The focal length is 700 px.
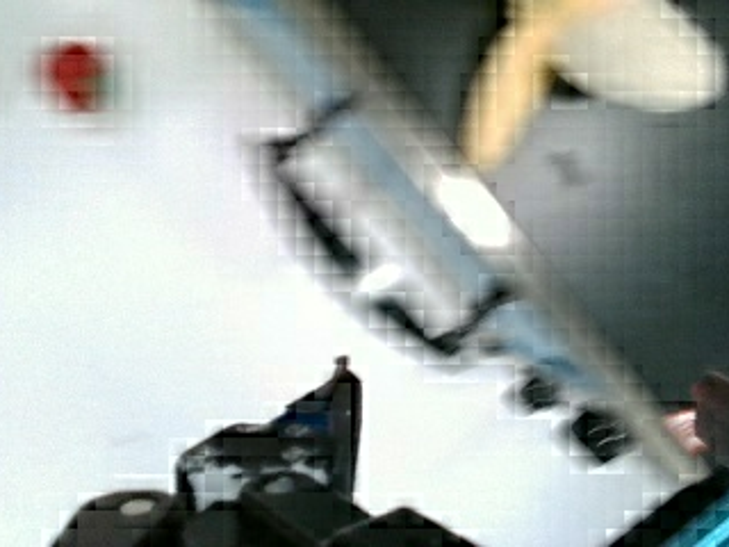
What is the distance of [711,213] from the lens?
18.67 inches

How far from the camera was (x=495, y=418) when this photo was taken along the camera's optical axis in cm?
48.4

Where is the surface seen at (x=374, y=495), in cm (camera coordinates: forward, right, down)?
(49.1, 0.8, 15.4)

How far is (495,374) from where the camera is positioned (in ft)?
1.60

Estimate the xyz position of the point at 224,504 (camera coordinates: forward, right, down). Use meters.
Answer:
(0.106, -0.021, 0.034)

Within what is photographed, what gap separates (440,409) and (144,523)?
41.0cm

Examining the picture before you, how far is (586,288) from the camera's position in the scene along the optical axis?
484mm

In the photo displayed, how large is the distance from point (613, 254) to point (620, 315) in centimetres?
4.3

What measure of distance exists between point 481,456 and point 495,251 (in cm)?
14.2

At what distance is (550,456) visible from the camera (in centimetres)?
47.8

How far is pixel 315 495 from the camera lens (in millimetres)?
100

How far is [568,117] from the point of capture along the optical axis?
49.3 centimetres

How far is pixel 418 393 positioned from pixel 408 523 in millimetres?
414

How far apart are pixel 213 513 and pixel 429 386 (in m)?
0.40

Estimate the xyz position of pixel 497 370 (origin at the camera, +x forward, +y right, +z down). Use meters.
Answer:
(0.487, 0.093, 0.067)

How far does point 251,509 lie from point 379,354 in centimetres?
40.1

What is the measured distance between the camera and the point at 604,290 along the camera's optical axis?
18.99 inches

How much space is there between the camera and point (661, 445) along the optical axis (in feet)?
1.53
